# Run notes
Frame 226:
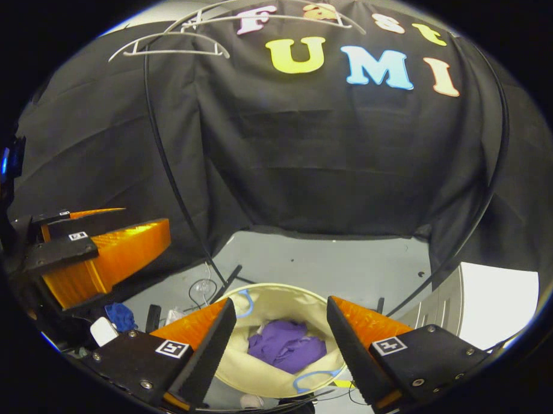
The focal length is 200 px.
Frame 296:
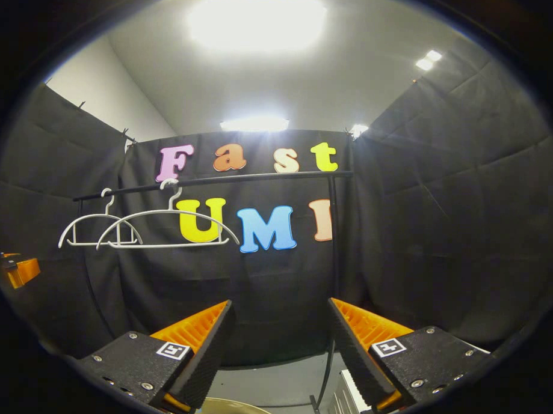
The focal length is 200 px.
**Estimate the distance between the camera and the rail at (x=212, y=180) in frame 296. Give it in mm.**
Around 454 mm

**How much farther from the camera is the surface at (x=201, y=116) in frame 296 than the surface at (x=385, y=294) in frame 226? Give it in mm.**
1460 mm

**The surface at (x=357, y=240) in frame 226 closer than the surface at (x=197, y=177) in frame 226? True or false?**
False

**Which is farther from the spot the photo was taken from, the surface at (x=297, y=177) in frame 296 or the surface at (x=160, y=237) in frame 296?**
The surface at (x=160, y=237) in frame 296

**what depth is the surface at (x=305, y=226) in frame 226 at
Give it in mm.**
Around 1295 mm

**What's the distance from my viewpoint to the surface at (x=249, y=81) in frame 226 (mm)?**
Around 811 mm

